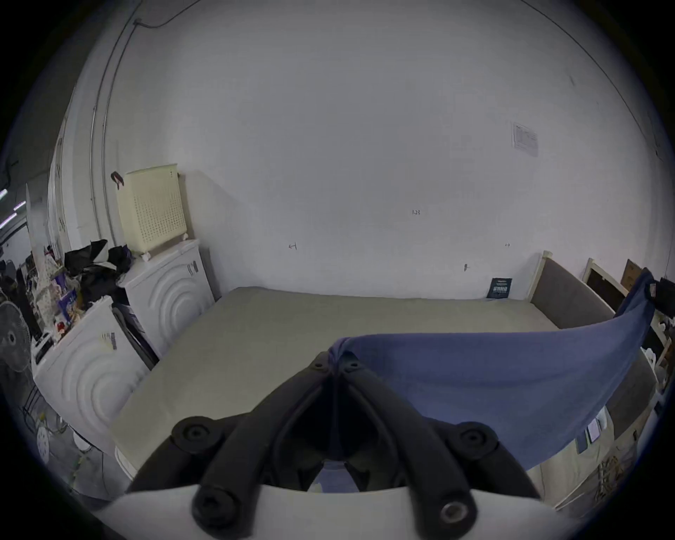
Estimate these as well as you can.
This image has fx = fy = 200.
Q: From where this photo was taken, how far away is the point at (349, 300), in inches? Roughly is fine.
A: ~41 inches
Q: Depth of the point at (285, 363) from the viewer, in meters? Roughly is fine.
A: ~0.67 meters
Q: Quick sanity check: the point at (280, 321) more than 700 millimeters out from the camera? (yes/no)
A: yes
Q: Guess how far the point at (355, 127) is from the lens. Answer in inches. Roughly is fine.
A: ~30 inches
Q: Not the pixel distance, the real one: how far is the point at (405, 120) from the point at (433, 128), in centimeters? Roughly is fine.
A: ~14 centimeters
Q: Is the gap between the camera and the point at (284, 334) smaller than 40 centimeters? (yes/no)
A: no
